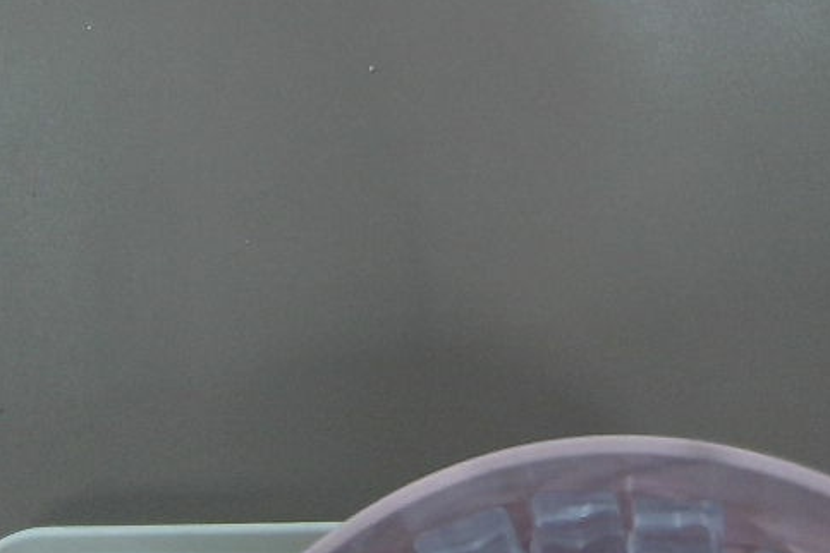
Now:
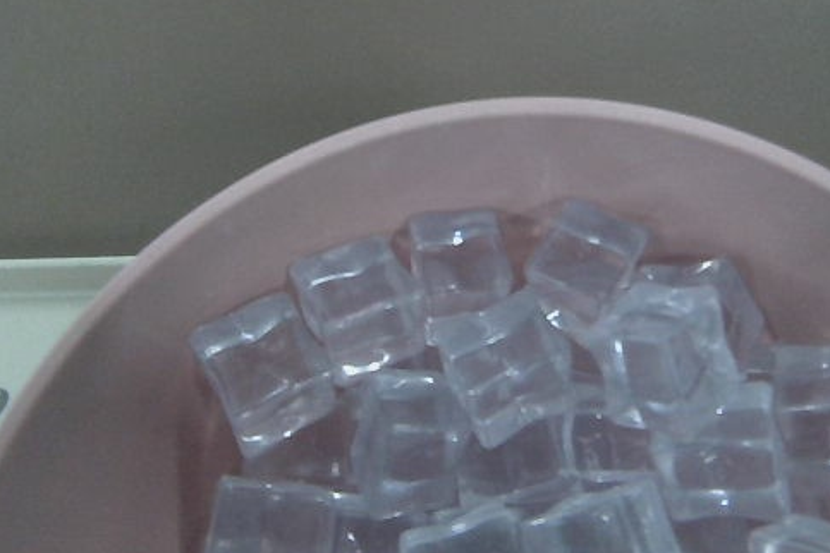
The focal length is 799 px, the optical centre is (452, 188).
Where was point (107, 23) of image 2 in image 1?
[209, 273]
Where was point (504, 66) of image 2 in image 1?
[583, 310]
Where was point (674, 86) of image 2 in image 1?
[754, 329]
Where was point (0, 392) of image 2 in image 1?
out of view
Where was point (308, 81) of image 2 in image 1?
[395, 328]
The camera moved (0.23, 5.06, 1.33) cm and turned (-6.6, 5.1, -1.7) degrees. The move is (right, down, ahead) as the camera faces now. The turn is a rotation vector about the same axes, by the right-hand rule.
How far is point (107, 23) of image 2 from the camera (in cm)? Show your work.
In image 1: (209, 273)
Lens distortion: small
Corrected for the turn = (209, 273) rotated by (6.6, -5.1, 1.7) degrees = (129, 173)
Disparity in y = 173 - 23 = 150 px
Pixels from centre = 173 - 188 = -15 px
Depth = (focal length * move down - pixels from centre * move ahead) / disparity = (799 * 5.06 - (-15) * 1.33) / 150 = (4042.94 - (-19.95)) / 150 = 4062.89 / 150 = 27.1 cm
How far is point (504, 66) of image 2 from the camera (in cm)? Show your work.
In image 1: (583, 310)
Lens distortion: small
Corrected for the turn = (583, 310) rotated by (6.6, -5.1, 1.7) degrees = (508, 219)
Disparity in y = 219 - 66 = 153 px
Pixels from centre = 219 - 188 = 31 px
Depth = (focal length * move down - pixels from centre * move ahead) / disparity = (799 * 5.06 - 31 * 1.33) / 153 = (4042.94 - 41.23) / 153 = 4001.71 / 153 = 26.2 cm
